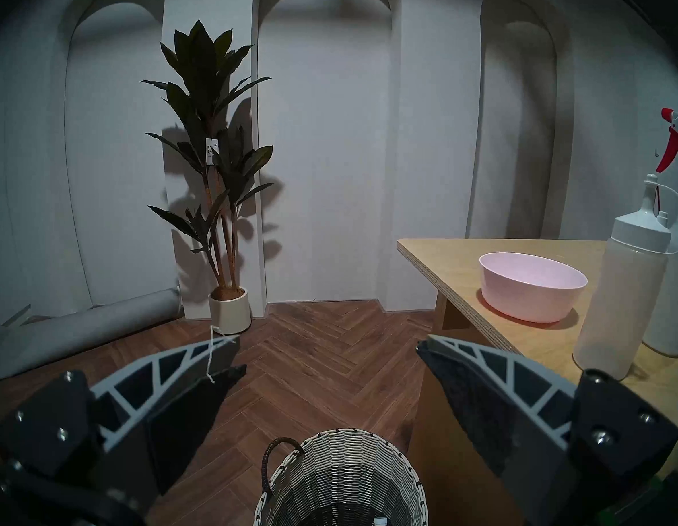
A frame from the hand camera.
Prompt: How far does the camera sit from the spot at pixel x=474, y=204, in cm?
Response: about 190.1cm

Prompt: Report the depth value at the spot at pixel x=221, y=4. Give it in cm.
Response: about 118.2cm

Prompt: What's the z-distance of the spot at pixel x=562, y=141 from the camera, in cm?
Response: about 173.2cm

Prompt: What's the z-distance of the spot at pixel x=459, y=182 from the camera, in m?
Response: about 1.645m

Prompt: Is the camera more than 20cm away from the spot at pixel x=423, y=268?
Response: yep

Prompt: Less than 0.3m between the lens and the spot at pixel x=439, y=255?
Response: nope

